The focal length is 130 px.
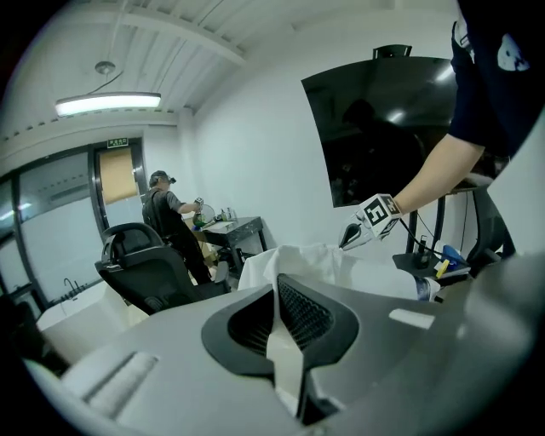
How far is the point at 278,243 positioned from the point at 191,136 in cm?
223.9

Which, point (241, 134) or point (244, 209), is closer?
point (241, 134)

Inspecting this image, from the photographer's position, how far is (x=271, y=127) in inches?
43.66

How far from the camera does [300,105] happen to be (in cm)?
90.7

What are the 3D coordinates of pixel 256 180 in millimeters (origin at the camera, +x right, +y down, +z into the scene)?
(-187, -388, 1383)

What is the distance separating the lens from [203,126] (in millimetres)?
1639

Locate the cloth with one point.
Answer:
(293, 262)

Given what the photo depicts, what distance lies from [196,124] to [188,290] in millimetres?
2492

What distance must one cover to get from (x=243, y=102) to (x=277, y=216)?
1.369 m

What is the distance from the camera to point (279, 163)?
1.180 m

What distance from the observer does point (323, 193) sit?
3.449 feet

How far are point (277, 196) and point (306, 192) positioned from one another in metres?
0.310

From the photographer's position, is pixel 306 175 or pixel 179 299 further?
pixel 306 175

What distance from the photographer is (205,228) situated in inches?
61.53

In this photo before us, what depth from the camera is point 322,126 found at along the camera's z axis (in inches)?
20.88

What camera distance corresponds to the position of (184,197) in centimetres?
194.2

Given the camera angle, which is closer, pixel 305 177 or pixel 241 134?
pixel 305 177

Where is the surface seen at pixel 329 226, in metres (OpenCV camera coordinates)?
(0.498, 0.106, 1.104)
